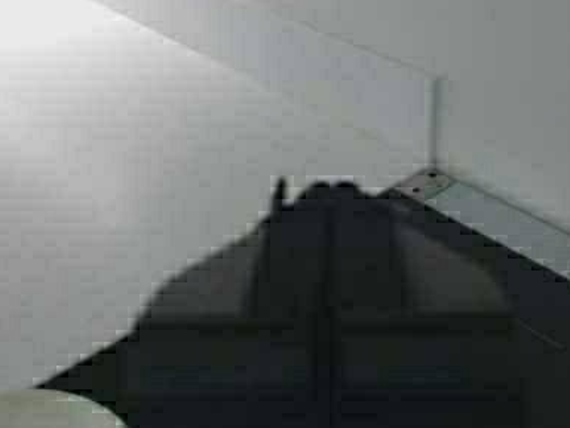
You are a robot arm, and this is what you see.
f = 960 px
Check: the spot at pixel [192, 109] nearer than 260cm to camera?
Yes.

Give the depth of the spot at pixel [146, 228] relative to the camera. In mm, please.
930mm.

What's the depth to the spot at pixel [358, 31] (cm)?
The camera is 101.2cm from the spot at pixel [358, 31].

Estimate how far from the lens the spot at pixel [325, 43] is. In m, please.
Maybe 1.061m.

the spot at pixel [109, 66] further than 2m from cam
No.

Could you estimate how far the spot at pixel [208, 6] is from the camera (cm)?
It's 121.3cm away.

